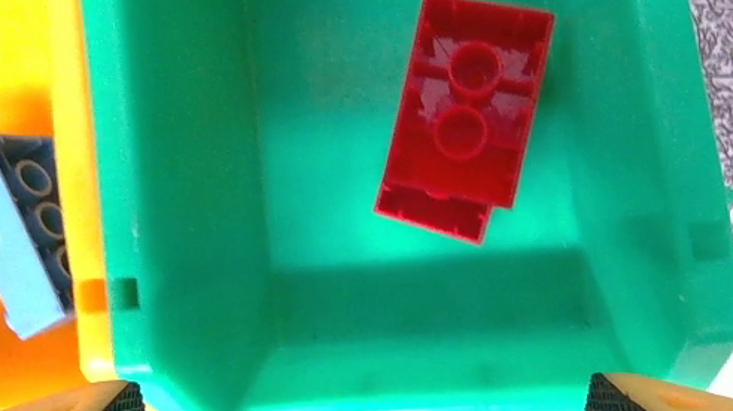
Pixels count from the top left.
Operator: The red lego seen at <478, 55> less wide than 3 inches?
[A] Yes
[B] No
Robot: A
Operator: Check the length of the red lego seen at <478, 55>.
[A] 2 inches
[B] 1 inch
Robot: A
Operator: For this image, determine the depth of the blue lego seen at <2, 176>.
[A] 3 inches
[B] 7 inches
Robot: B
